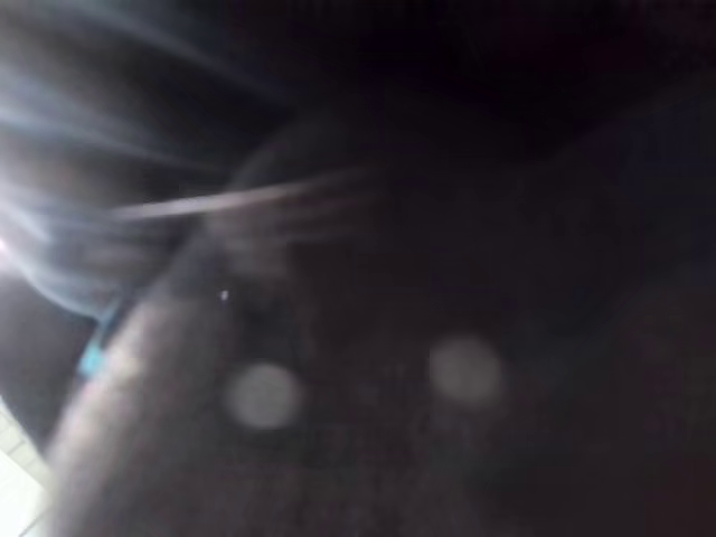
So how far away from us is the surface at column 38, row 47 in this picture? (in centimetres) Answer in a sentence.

From the viewpoint of this photo, the surface at column 38, row 47 is 6.4 centimetres away.

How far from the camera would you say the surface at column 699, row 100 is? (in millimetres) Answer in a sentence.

The camera is separated from the surface at column 699, row 100 by 66 millimetres.

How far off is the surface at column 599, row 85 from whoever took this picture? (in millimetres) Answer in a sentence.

Looking through the camera, the surface at column 599, row 85 is about 72 millimetres away.

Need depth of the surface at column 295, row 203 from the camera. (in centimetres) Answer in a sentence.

The estimated depth of the surface at column 295, row 203 from the camera is 9.1 centimetres.

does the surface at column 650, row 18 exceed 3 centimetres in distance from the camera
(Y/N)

Y

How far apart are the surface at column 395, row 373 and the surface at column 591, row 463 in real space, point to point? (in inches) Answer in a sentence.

The vector from the surface at column 395, row 373 to the surface at column 591, row 463 has a length of 2.9 inches.

